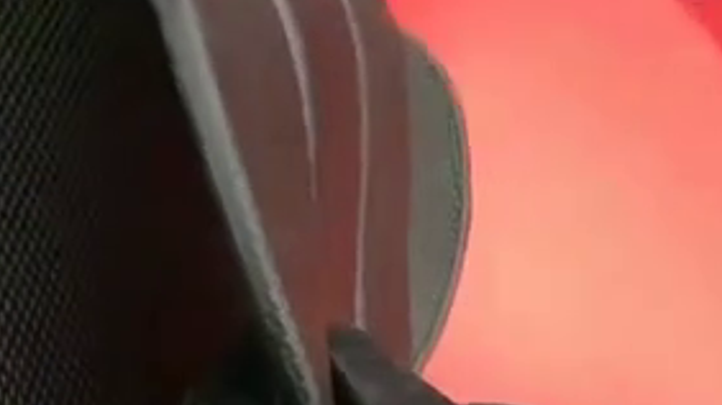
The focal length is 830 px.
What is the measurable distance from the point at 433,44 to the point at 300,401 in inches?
9.33

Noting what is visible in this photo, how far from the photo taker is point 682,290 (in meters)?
0.28

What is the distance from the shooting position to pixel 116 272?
0.416 ft

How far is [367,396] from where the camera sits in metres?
0.08

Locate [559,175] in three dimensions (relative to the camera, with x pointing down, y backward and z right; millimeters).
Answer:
(-9, -290, 64)

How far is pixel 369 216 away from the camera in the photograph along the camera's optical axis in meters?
0.15

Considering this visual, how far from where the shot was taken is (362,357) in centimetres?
9.4

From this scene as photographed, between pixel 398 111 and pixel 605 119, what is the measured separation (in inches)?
5.46

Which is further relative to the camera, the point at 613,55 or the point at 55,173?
the point at 613,55

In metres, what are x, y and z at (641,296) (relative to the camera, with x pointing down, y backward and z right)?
(0.030, -0.279, 0.087)

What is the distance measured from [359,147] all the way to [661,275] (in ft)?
0.55

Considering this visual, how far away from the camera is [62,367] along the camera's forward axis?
119mm

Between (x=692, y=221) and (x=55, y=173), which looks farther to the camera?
(x=692, y=221)

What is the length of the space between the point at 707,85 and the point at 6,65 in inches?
9.80

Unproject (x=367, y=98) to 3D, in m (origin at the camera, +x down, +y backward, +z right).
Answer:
(-0.019, -0.155, 0.001)

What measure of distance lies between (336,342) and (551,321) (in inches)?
7.47

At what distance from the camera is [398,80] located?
0.596 ft

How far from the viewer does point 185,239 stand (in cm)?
13.3

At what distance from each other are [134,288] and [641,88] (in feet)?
0.73

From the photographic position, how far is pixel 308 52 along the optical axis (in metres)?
0.12
